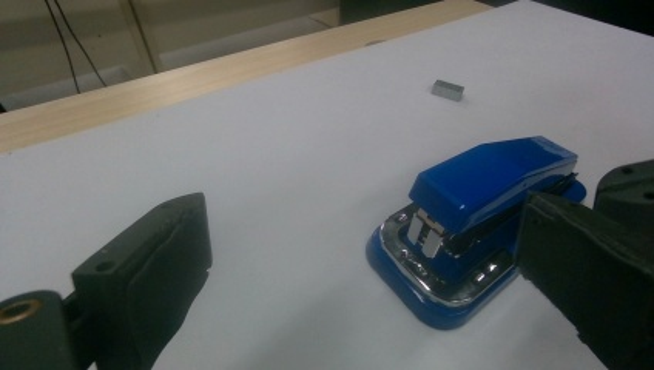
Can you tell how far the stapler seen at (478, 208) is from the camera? 12 centimetres
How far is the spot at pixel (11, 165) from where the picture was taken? 21 centimetres
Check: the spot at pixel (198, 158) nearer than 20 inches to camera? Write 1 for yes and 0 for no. 1
